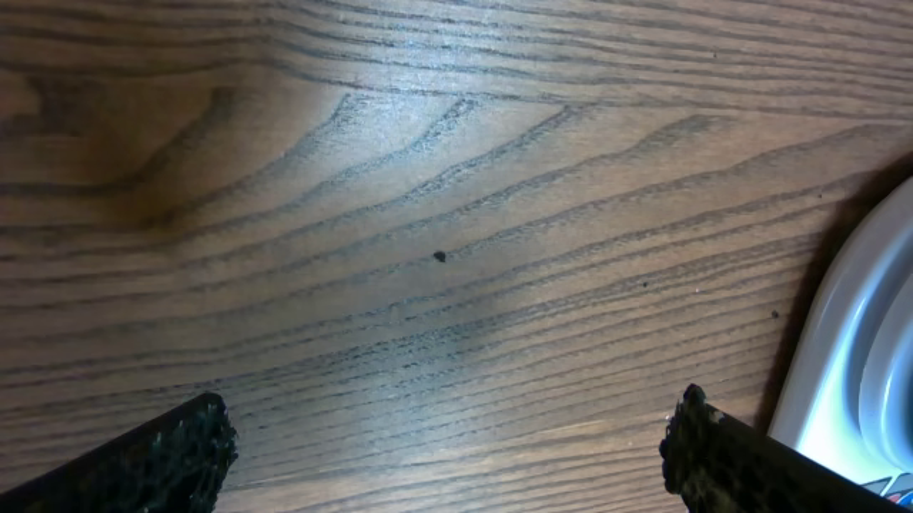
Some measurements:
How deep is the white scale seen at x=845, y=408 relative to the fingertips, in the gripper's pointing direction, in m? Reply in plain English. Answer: For the fingertips to be even with the white scale seen at x=845, y=408, the arm must advance 0.081 m.
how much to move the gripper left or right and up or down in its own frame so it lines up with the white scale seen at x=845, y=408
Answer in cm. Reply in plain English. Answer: Aligning the claw with the white scale seen at x=845, y=408 in the gripper's own frame takes 16.9 cm right and 7.5 cm down.
